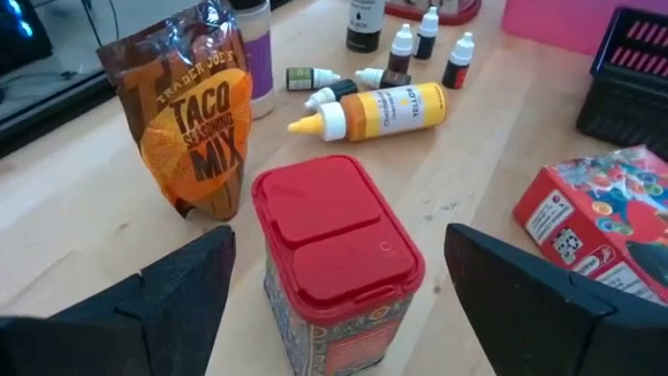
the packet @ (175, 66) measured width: 6.5 centimetres.
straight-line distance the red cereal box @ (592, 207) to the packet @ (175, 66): 21.2 centimetres.
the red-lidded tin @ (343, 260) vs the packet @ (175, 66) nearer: The red-lidded tin.
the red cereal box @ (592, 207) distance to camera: 18.5 centimetres.
